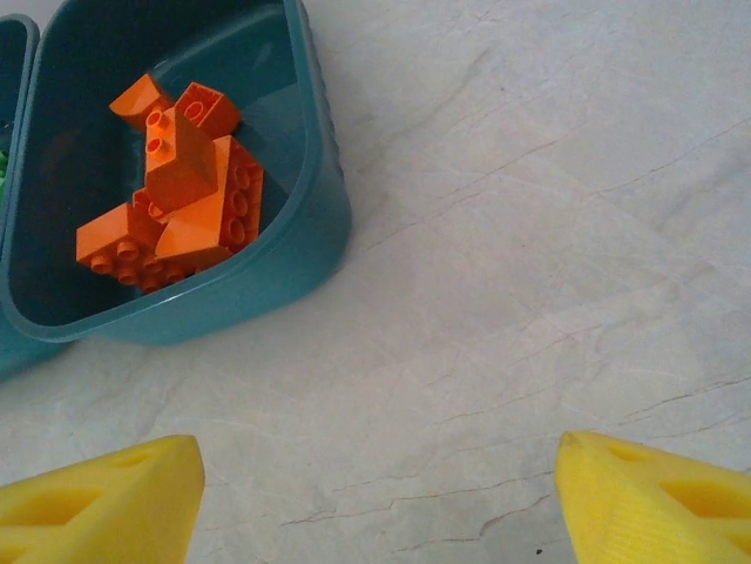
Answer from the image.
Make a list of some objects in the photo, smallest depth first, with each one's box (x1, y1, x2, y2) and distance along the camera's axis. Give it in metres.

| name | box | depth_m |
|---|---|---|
| orange toy brick | [146, 108, 218, 213] | 0.205 |
| orange toy brick | [156, 136, 264, 269] | 0.217 |
| orange toy brick | [76, 203, 192, 293] | 0.221 |
| orange toy brick | [133, 188, 172, 224] | 0.254 |
| orange toy brick | [175, 82, 242, 140] | 0.262 |
| teal plastic bin | [0, 0, 351, 344] | 0.266 |
| orange toy brick | [110, 74, 174, 133] | 0.277 |

